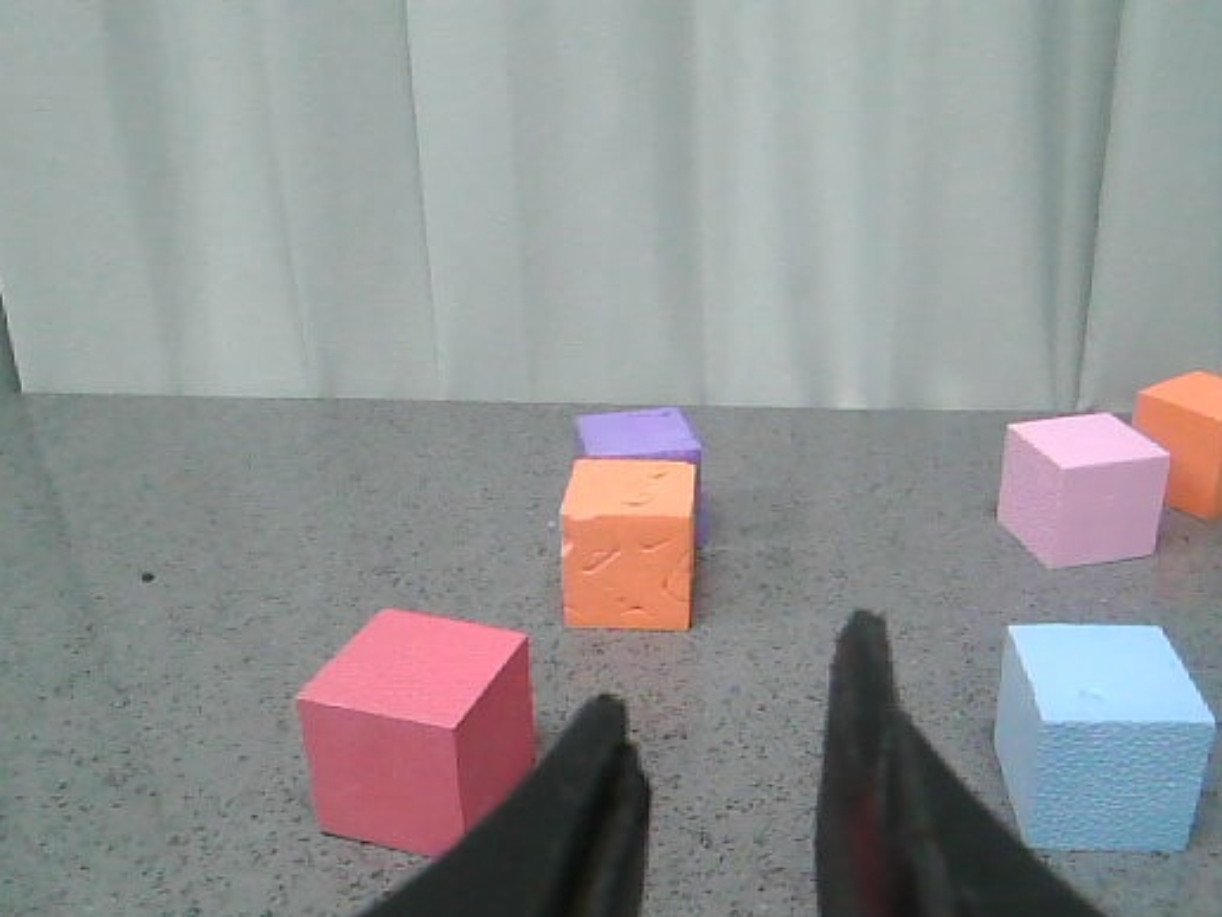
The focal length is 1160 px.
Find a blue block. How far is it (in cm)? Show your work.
Position in the image: (1102, 716)
Edge pixels: (1104, 626), (1104, 849)
Size in pixels = 849 - 626 = 223 px
Physical size ≈ 8.2 cm
Distance = focal length · physical size / size in pixels = 1160 · 8.2 / 223 = 42.7 cm
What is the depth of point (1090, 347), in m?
0.786
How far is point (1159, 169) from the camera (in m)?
0.727
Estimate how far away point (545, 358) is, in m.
0.803
